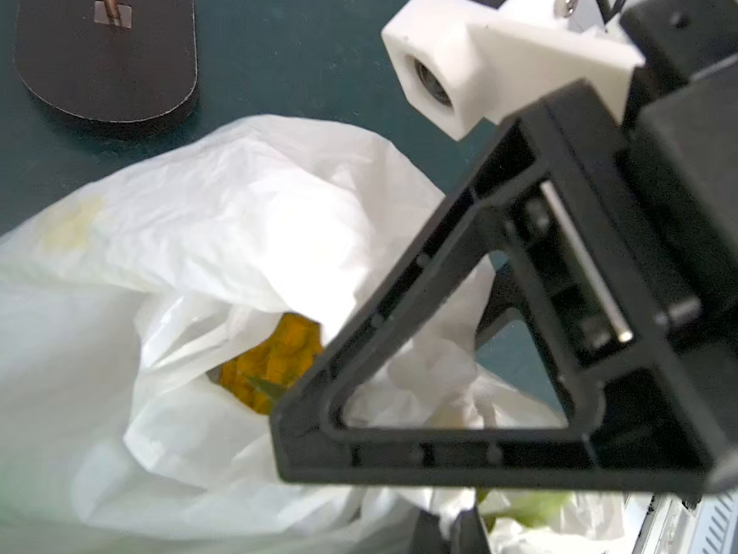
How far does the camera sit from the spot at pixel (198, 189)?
11.2 centimeters
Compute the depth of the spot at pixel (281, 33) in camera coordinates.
47.2 centimeters
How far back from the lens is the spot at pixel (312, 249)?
10.2 centimeters
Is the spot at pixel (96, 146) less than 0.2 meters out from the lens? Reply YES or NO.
NO
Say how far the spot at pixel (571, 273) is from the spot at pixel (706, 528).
43.9 centimeters
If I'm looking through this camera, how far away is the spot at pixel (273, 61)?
45.2 centimeters
